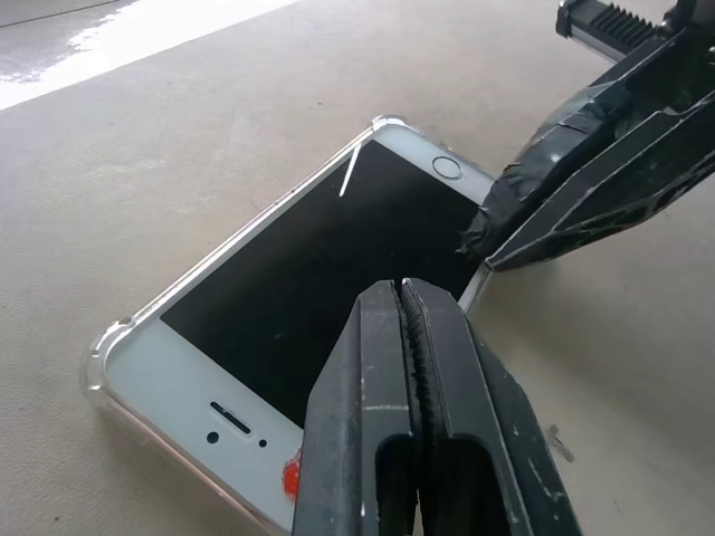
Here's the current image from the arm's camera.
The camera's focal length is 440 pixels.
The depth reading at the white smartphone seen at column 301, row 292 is 10.7 cm.
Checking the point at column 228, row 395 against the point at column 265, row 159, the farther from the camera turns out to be the point at column 265, row 159.
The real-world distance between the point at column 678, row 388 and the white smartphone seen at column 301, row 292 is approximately 10.9 cm.
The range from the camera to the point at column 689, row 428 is 11.5 cm.
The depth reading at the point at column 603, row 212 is 10.2 cm.
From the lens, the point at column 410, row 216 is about 12.9 cm away.
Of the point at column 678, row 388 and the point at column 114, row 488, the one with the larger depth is the point at column 678, row 388.
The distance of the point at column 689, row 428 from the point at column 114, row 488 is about 13.7 cm.
